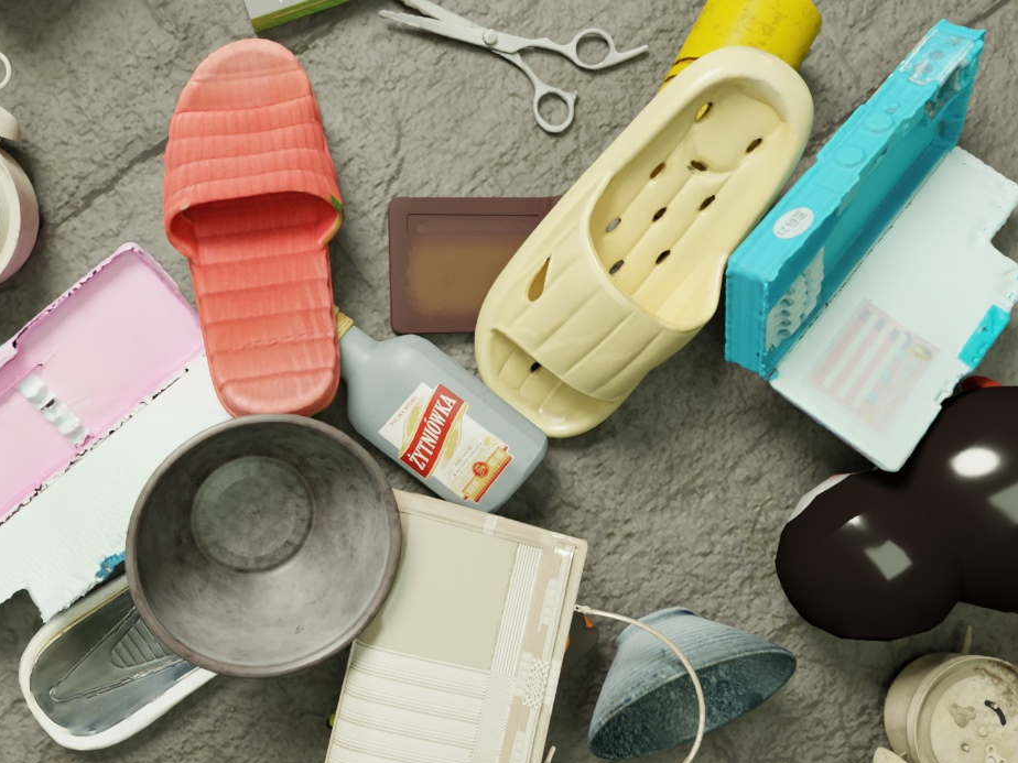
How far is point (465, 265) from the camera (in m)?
0.638
